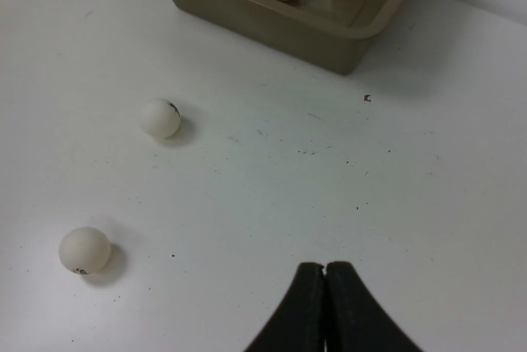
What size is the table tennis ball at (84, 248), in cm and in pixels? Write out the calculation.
Actual span ≈ 4.0 cm
Edge pixels: (84, 227), (84, 274)
Span in pixels = 274 - 227 = 47 px
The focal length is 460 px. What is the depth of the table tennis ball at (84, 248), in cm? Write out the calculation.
Depth = focal length · actual span / span in pixels = 460 · 4.0 / 47 = 39.1 cm
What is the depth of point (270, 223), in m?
0.448
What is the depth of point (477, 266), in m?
0.431
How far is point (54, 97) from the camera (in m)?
0.515
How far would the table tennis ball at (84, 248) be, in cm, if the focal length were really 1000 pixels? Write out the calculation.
Depth = focal length · actual span / span in pixels = 1000 · 4.0 / 47 = 85.1 cm
